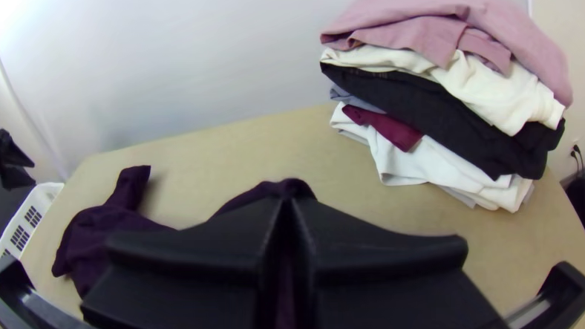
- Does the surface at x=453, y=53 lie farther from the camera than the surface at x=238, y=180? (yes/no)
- no
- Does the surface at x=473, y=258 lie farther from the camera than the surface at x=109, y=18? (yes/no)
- no
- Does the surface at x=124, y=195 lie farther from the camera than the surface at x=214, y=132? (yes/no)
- no
